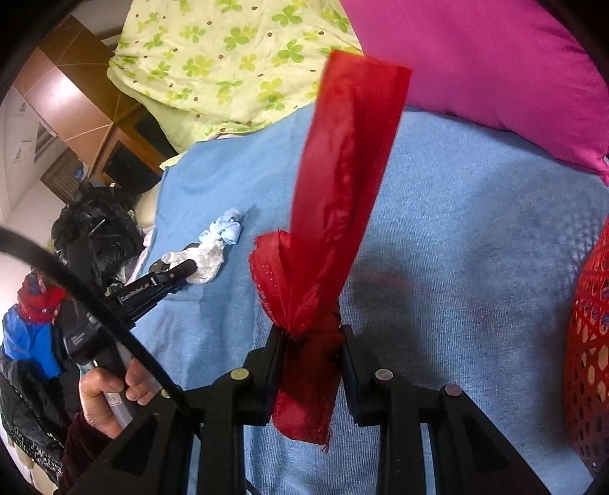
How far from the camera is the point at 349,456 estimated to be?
0.355ft

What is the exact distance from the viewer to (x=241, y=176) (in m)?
0.41

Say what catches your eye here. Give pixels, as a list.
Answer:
- bunched red mesh ribbon [327, 213]

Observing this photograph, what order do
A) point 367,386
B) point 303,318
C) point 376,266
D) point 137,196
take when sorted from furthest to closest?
point 137,196, point 376,266, point 303,318, point 367,386

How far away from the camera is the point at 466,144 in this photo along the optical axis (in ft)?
0.56

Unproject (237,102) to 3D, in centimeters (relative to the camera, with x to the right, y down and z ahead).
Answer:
(-23.4, -53.8, 59.8)

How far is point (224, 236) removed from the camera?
276 mm

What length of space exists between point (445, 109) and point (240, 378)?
0.31 m

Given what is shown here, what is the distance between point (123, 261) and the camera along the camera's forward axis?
0.62m

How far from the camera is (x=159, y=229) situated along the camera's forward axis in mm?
588

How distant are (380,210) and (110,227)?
94.7 centimetres

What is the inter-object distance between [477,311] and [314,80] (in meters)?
0.72

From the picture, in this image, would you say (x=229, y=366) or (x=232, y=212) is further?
(x=232, y=212)

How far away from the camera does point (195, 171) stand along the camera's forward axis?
0.54m

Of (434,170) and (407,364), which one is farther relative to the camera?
(434,170)

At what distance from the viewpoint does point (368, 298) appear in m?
0.16

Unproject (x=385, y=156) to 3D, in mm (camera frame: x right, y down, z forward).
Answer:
(26, -37, 69)

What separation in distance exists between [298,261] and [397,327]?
85 millimetres
